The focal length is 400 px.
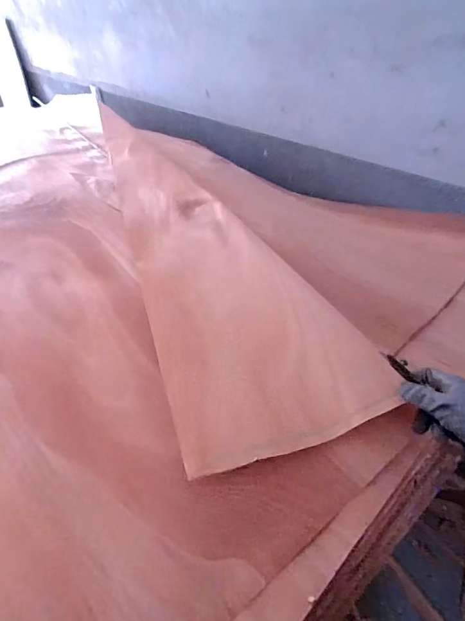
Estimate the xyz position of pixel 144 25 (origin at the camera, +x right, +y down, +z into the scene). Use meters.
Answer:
(-0.334, -1.087, 1.513)

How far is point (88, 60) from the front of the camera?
199.4 centimetres

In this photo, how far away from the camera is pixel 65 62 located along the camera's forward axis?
2167 millimetres

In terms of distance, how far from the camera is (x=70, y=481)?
1.651 feet

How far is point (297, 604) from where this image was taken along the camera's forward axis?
1.346 ft

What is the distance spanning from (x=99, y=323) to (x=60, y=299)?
10.7 centimetres

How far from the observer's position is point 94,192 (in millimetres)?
1044

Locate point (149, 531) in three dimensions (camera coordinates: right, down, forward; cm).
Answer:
(-9.7, 25.9, 46.5)

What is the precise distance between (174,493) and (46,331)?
36.3 centimetres

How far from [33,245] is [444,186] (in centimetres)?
98.3

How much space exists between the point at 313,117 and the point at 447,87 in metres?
0.356

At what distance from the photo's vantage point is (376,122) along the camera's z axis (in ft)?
3.330

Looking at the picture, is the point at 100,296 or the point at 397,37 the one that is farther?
the point at 397,37

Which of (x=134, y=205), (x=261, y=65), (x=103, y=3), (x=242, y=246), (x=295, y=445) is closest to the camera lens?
(x=295, y=445)

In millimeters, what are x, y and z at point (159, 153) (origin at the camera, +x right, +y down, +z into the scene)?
(-216, -464, 1177)

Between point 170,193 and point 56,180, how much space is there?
0.355 metres

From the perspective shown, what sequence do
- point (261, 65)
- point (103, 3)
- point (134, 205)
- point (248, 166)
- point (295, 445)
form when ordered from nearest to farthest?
point (295, 445) < point (134, 205) < point (261, 65) < point (248, 166) < point (103, 3)

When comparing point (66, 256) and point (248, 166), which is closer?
point (66, 256)

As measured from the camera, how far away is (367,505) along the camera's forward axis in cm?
47.7

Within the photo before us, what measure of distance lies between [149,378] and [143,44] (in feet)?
5.080

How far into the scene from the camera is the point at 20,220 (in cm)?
94.7

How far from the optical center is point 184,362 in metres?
0.599

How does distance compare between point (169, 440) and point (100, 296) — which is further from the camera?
point (100, 296)
